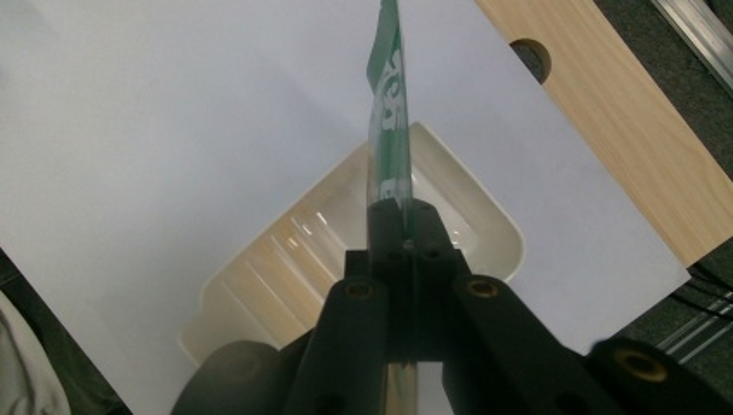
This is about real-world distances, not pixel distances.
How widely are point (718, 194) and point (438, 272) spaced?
41.1cm

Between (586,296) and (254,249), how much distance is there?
297 mm

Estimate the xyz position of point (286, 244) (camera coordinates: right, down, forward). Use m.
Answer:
(-0.070, 0.032, 0.336)

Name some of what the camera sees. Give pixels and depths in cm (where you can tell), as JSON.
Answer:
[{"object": "pale table sheet", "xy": [175, 130], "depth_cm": 35.3}, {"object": "packet", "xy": [393, 113]}, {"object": "ribbed tray", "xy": [484, 215], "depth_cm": 31.9}]

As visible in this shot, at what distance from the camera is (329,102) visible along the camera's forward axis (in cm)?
34.2

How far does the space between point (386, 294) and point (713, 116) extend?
1.252 meters

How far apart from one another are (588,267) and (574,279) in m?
0.016

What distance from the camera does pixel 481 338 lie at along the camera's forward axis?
0.060 m

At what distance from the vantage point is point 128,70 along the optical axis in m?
0.354

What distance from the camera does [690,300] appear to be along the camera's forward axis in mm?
1025

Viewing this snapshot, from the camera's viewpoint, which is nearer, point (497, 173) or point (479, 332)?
point (479, 332)

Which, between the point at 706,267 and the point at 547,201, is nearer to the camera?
the point at 547,201

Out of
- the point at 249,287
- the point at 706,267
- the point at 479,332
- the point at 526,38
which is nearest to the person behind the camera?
the point at 479,332

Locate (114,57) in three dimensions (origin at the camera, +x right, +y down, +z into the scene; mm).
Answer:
(-238, -143, 354)

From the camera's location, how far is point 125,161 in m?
0.358

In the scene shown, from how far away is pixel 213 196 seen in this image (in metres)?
0.354

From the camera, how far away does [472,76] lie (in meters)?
0.332

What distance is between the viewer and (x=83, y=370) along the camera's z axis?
48.5 centimetres
